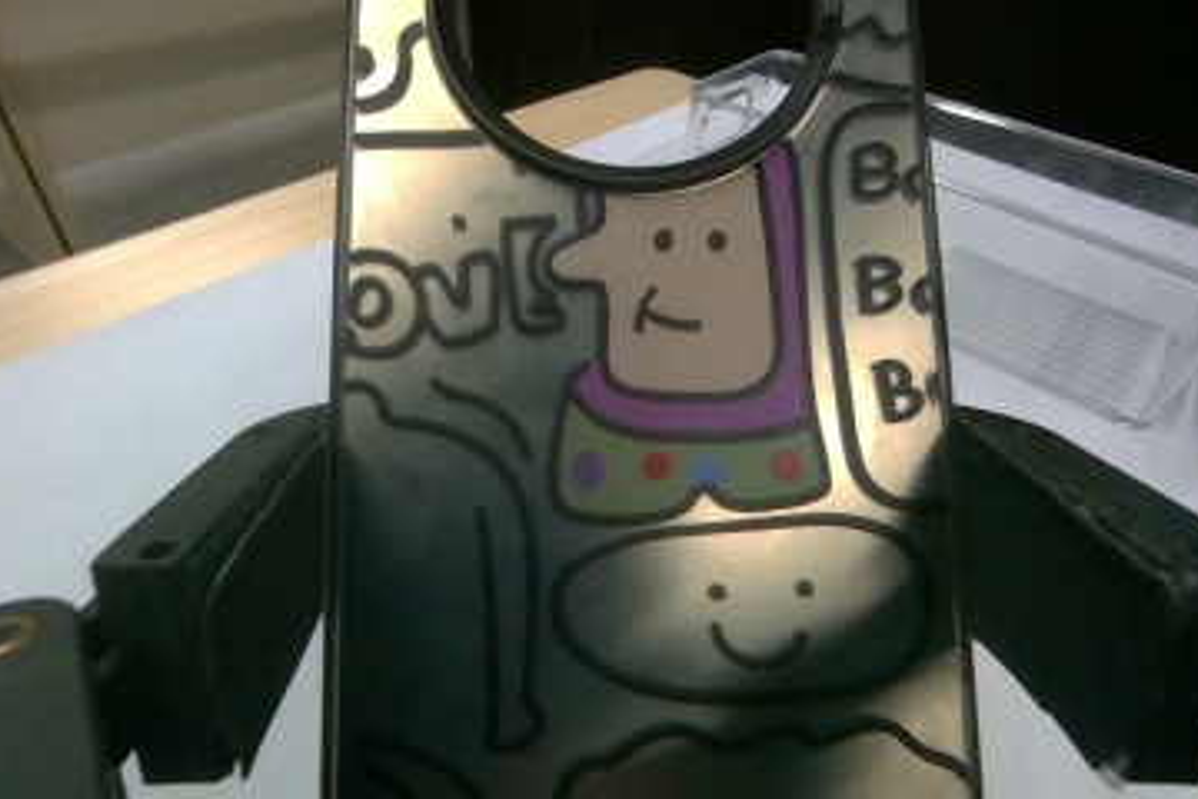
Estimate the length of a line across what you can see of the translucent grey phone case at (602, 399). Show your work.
True span ≈ 6.7 cm
Endpoints: (337, 399), (943, 399)
Apparent span = 943 − 337 = 606 px
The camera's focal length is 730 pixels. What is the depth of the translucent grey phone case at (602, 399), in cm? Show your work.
Depth = focal length × true span ÷ apparent span = 730 × 6.7 ÷ 606 = 8.1 cm
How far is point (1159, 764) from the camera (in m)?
0.063
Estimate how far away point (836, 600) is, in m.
0.077
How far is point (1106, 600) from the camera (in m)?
0.064
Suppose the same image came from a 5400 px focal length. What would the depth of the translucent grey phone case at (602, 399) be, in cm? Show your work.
Depth = focal length × true span ÷ apparent span = 5400 × 6.7 ÷ 606 = 59.7 cm
